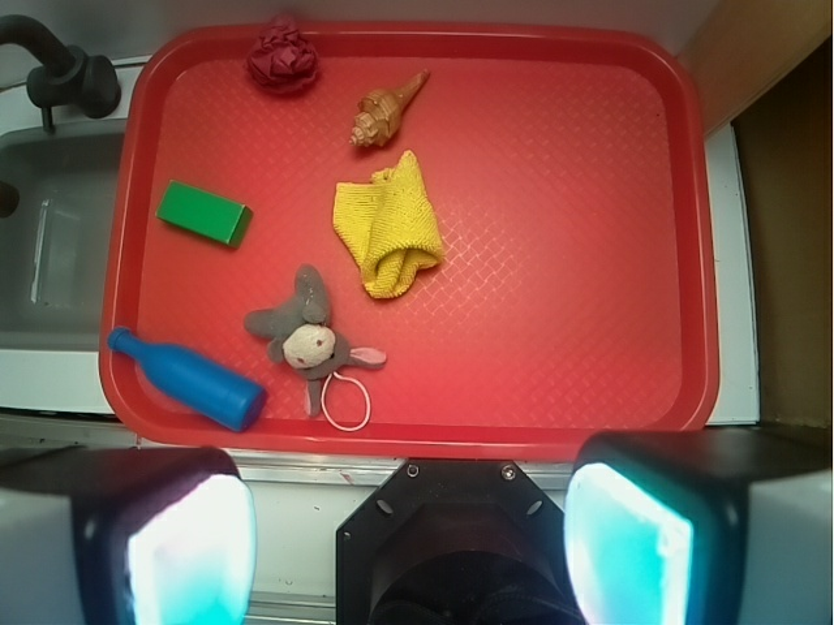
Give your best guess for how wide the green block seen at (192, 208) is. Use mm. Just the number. 28
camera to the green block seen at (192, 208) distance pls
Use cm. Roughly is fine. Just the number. 29
